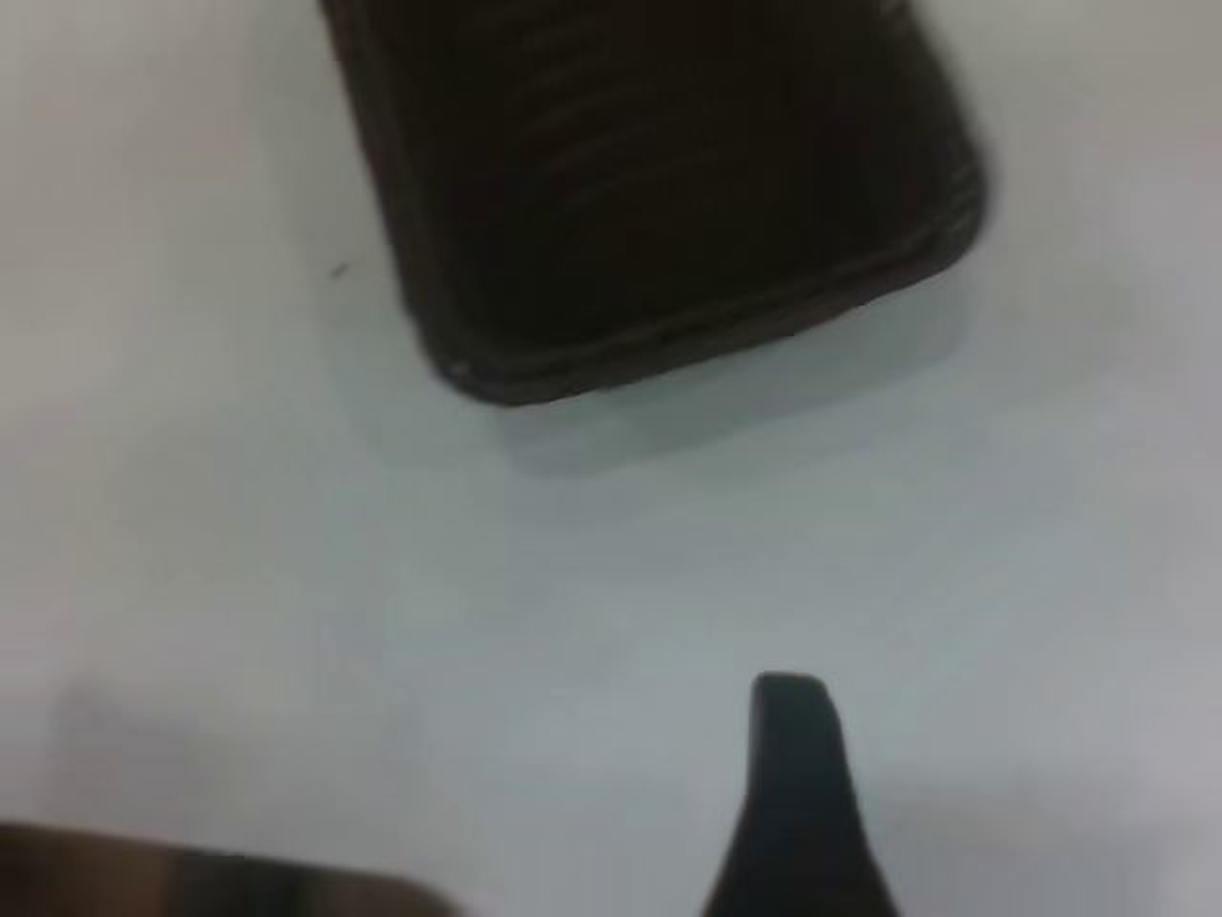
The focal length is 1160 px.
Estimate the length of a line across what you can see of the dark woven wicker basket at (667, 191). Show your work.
Physical size ≈ 18.2 cm
Edge pixels: (384, 217), (938, 58)
Apparent size = √((938 − 384)² + (217 − 58)²) = 576 px
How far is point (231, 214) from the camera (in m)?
0.504
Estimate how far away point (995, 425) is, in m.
0.431
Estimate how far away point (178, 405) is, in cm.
48.6
